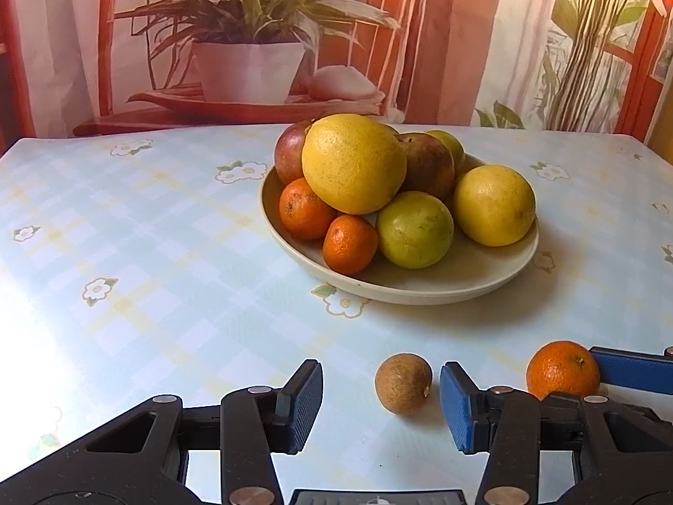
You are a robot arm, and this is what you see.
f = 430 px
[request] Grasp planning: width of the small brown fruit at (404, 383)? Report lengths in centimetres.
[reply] roughly 2.5 centimetres
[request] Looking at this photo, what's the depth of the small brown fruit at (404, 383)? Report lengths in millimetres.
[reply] roughly 172 millimetres
